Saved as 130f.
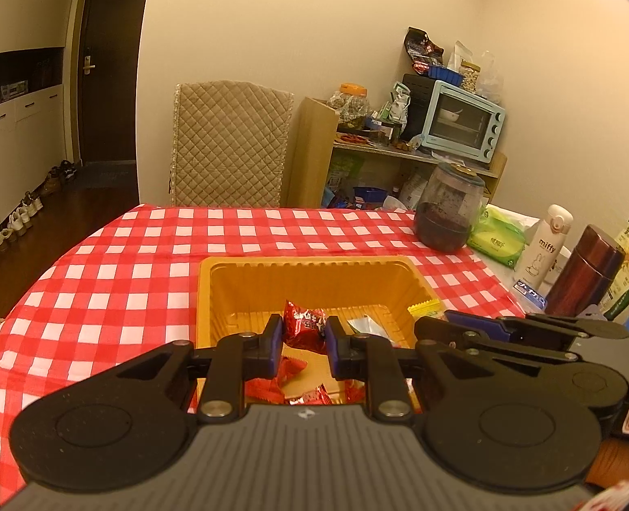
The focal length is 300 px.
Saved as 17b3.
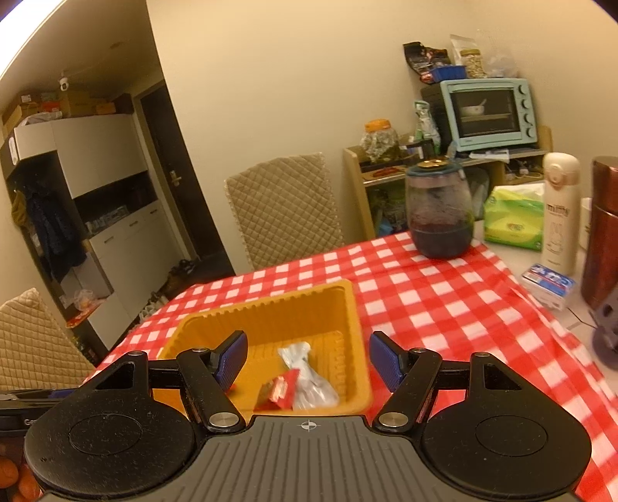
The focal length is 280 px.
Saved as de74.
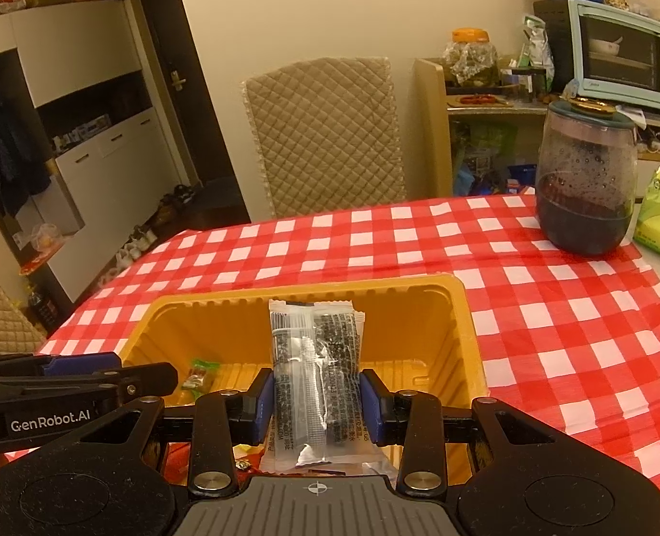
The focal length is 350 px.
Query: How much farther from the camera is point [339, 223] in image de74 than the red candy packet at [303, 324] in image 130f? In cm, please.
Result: 34.1 cm
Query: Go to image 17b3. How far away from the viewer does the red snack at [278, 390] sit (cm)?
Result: approx. 27.8 cm
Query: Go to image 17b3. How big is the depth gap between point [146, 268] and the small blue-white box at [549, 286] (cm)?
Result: approx. 217.9 cm
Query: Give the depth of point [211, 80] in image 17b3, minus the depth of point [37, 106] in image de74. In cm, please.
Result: -29.4 cm
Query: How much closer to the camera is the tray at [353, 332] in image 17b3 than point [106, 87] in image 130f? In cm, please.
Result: 168.2 cm
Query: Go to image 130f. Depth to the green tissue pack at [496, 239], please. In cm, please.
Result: approx. 58.8 cm
